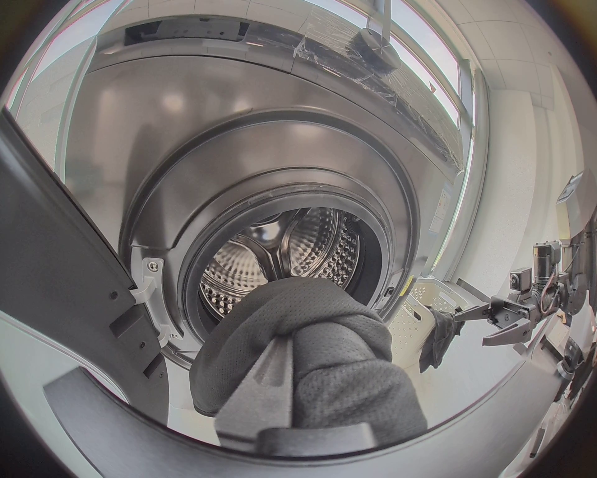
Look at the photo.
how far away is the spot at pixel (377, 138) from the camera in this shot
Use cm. 14.8 cm
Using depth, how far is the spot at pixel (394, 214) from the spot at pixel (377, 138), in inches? 4.4 in
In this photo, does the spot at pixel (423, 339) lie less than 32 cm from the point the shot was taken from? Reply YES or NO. NO
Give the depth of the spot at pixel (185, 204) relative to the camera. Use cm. 11.9 cm
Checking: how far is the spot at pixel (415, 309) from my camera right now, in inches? 18.9 in
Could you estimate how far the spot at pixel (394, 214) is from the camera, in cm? 21.1 cm
